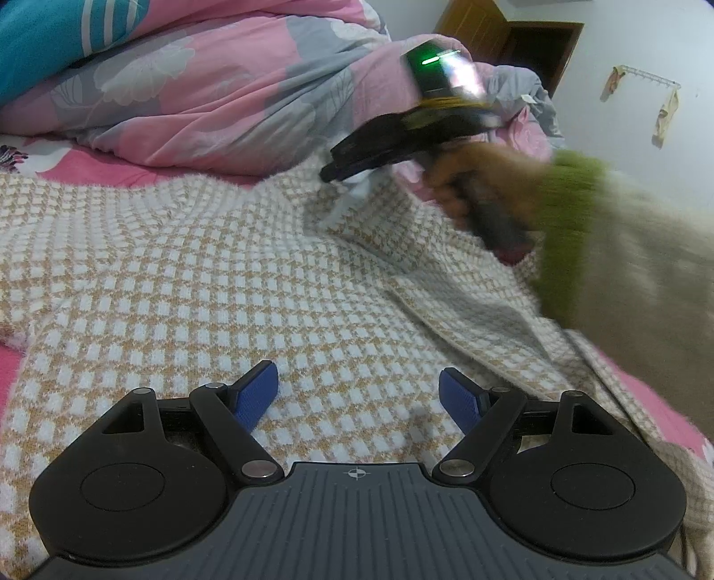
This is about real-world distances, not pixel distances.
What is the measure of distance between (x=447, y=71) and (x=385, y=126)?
0.239 ft

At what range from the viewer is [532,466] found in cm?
6.0

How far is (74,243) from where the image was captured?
0.143m

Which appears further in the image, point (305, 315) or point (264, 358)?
point (305, 315)

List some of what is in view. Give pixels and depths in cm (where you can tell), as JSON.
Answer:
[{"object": "brown door", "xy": [535, 45], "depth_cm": 170.9}, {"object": "green-cuffed sleeve", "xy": [567, 214]}, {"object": "tan-and-white checked knit sweater", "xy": [178, 277], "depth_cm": 17.0}]

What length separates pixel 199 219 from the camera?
0.226 meters

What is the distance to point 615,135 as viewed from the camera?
4.111 ft

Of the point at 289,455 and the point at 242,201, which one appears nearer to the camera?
the point at 289,455

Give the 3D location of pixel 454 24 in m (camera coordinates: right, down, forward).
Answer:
(0.640, -1.828, 1.664)

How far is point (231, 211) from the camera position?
252 mm

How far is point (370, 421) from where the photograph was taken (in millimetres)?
148

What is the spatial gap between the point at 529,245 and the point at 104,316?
28.8 centimetres

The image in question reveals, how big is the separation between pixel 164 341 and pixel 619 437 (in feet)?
0.561

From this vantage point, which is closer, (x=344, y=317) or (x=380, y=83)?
(x=344, y=317)

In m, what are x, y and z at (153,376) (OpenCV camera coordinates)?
(-0.084, 0.034, 0.115)

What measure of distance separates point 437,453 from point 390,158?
0.705 ft

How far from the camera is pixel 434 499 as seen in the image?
0.055 meters

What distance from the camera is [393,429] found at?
149 mm
